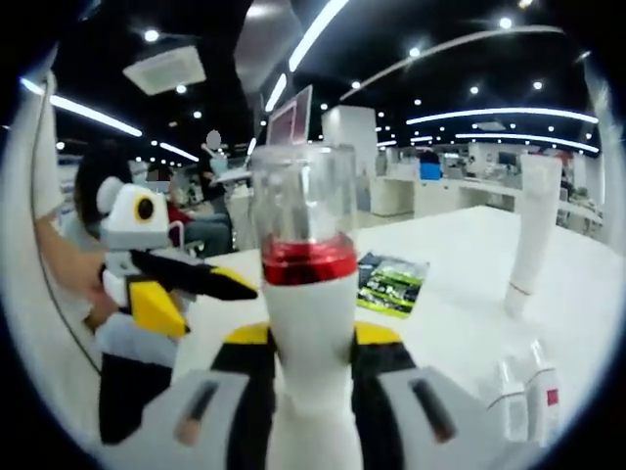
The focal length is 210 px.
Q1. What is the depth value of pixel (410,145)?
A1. roughly 488.9 centimeters

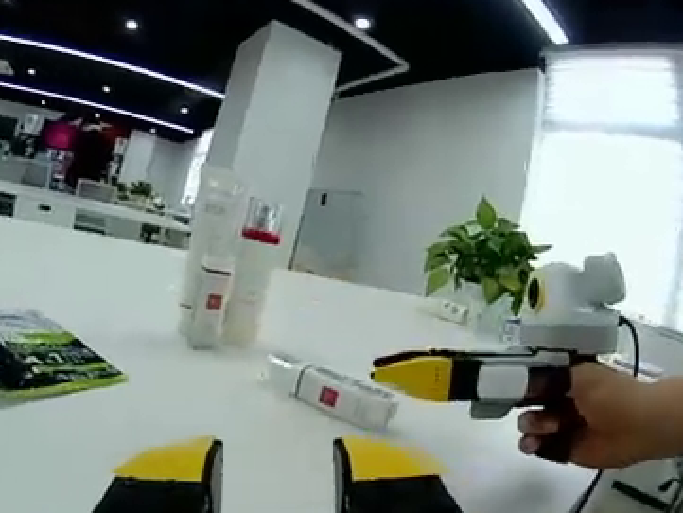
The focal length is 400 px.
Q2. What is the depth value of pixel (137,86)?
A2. roughly 462.5 centimeters

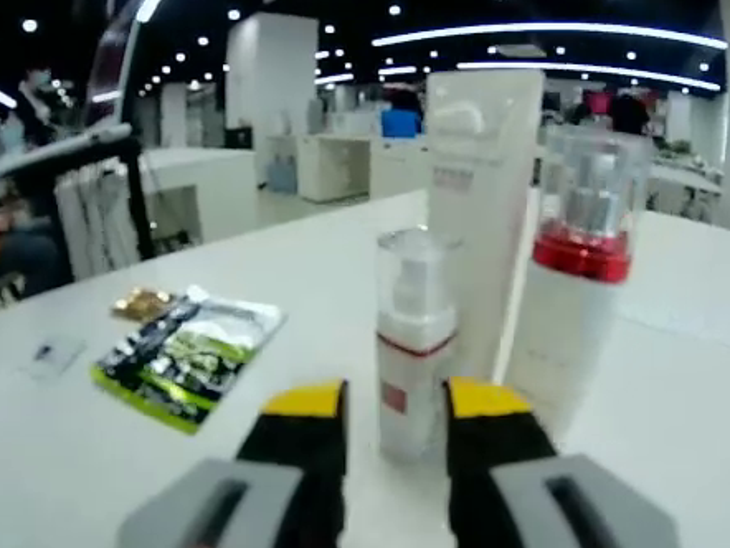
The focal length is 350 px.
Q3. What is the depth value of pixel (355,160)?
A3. roughly 360.5 centimeters

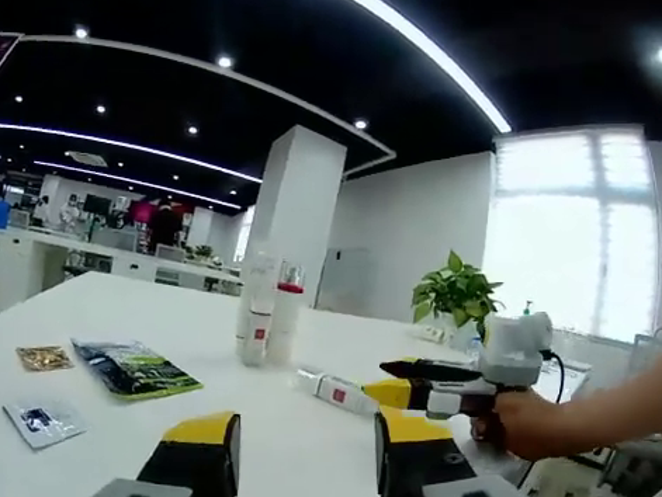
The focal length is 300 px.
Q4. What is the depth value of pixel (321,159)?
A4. roughly 322.2 centimeters

